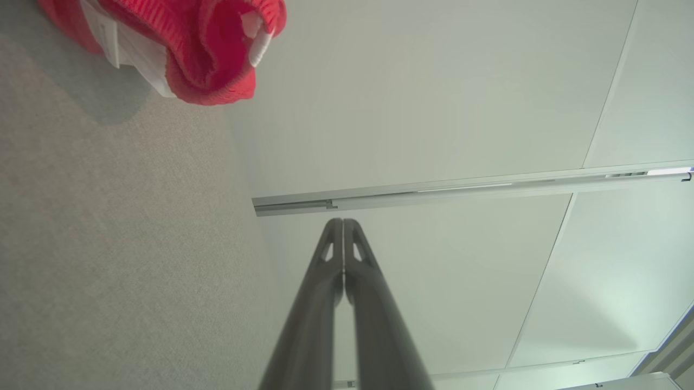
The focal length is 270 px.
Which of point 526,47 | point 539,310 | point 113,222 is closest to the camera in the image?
point 113,222

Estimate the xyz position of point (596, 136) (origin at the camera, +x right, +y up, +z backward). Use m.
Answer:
(0.664, 0.136, -0.681)

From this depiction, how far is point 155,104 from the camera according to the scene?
20.7 centimetres

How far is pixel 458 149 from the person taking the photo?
2.292 ft

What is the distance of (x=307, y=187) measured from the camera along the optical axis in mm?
750

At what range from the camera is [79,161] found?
14.2 cm

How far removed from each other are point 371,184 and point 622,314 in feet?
4.076

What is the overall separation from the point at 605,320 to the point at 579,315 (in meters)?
0.147

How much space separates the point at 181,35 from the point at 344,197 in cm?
65.7

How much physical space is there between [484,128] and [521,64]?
16.0 cm

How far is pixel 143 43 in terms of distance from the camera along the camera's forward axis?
0.496 feet

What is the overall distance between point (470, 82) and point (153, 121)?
2.087ft

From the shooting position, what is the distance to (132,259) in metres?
0.174

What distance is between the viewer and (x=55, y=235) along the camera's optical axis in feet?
0.417

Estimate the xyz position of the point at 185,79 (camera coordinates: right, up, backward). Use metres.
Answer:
(-0.095, 0.065, -0.156)

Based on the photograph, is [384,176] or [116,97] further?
[384,176]

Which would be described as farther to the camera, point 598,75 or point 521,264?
point 521,264

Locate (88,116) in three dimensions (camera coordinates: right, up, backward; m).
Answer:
(-0.150, 0.042, -0.149)

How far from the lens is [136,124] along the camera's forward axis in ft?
0.607

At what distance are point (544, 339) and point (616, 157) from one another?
83.1 cm

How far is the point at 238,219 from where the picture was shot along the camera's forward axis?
35.3cm

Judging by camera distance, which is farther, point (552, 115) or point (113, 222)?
point (552, 115)

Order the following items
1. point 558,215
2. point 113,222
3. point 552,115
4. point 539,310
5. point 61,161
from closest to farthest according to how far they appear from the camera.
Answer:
point 61,161 → point 113,222 → point 552,115 → point 558,215 → point 539,310
